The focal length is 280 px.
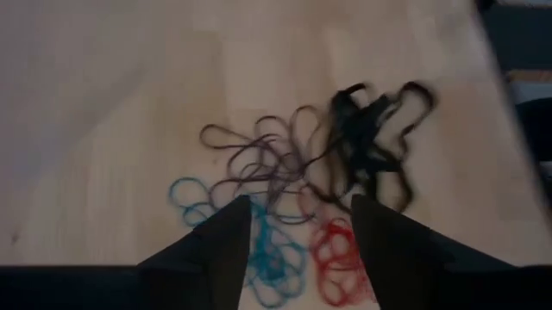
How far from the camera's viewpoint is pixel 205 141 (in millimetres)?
282

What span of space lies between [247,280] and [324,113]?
192 mm

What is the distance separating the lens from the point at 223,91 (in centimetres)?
30.2

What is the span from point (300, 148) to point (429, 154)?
158 millimetres

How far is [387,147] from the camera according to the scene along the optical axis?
315 mm

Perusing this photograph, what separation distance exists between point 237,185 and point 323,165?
0.092 metres

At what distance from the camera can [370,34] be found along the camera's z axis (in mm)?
365

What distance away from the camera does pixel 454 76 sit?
0.371 meters

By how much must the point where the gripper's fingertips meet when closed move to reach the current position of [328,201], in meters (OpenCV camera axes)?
(0.042, 0.026, 0.176)

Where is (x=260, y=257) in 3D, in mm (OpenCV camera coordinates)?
(-16, 93, 260)

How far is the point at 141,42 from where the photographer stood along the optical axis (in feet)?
0.987

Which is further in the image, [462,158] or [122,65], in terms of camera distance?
[462,158]

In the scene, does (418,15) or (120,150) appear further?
(418,15)

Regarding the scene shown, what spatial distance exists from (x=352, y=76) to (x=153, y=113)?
23.0cm

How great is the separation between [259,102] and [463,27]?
13.14 inches

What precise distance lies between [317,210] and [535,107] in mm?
361

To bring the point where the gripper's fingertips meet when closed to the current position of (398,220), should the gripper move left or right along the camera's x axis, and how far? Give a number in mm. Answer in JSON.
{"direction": "right", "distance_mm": 25}

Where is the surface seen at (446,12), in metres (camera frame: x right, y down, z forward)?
(0.248, -0.213, 0.405)

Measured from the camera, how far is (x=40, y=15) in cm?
28.9

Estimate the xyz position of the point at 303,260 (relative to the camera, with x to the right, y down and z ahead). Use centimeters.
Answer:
(2.4, 9.8, 26.6)

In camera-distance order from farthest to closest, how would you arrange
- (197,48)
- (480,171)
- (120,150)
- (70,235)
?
1. (480,171)
2. (197,48)
3. (120,150)
4. (70,235)

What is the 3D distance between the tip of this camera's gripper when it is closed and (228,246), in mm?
44

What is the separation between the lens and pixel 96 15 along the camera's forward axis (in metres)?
0.300

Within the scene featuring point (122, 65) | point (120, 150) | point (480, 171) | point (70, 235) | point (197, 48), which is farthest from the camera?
point (480, 171)

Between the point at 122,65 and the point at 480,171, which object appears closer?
the point at 122,65

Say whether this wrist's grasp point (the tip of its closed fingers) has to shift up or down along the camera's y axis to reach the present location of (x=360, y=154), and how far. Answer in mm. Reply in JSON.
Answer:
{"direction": "up", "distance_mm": 22}

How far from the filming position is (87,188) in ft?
0.819
